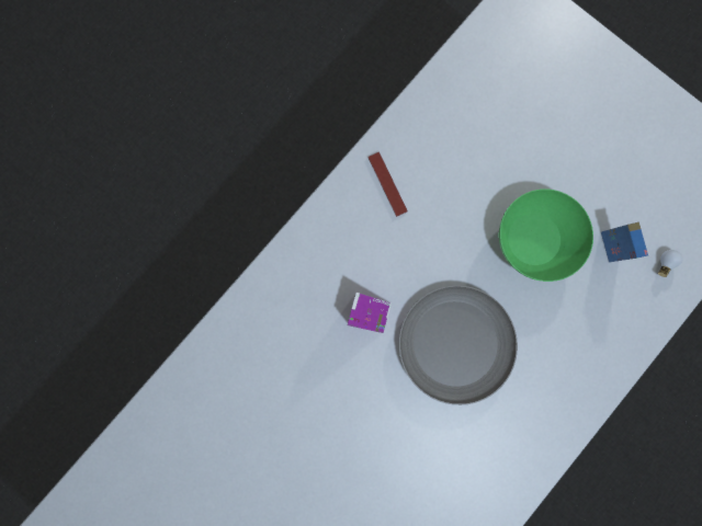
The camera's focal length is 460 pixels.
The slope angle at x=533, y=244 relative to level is 0 deg.
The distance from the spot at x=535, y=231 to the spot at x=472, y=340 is 209 mm.
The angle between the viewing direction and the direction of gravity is 5 deg.
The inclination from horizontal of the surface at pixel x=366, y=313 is 49 deg.
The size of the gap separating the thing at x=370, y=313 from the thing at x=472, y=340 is 29 mm.
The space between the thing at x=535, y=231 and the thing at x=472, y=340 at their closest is 56 mm.
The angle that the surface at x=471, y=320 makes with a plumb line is 90 deg.
